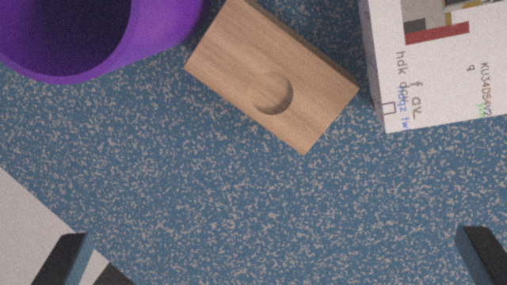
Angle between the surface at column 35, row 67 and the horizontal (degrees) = 89
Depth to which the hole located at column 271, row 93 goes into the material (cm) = 0.4
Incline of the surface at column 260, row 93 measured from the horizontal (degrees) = 0
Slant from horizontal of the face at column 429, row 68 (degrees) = 0
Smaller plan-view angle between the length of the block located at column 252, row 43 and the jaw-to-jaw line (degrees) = 37
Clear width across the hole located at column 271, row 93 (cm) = 2.3
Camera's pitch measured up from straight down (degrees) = 21
